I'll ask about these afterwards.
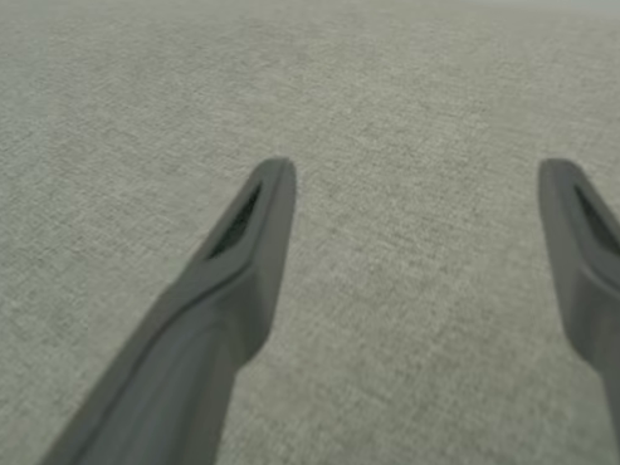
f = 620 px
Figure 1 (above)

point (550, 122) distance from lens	20 cm.
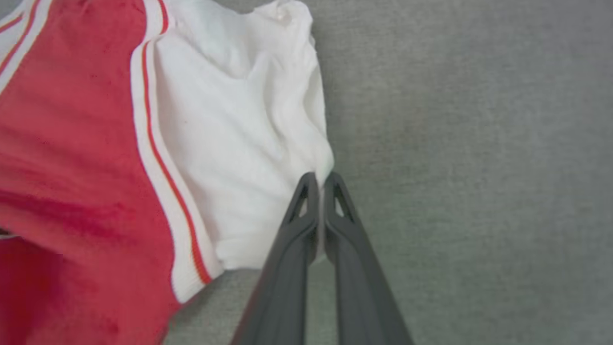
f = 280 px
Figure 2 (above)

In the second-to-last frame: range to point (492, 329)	14 cm.
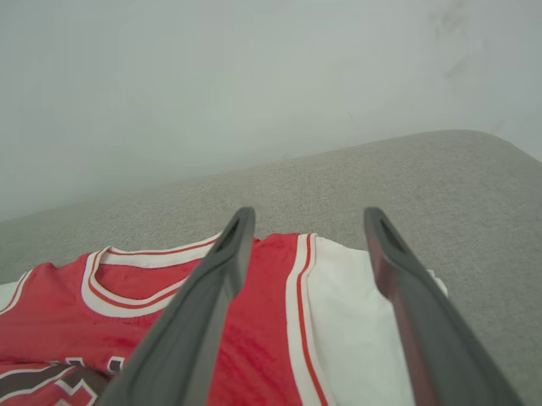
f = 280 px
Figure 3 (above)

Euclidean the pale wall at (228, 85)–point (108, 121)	23 cm.
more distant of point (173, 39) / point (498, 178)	Point (173, 39).
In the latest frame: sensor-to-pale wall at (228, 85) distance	48 cm.
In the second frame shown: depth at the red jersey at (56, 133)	14 cm.
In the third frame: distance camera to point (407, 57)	45 cm.
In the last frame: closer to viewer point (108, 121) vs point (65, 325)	Point (65, 325).
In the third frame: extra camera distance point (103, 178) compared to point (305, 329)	42 cm.
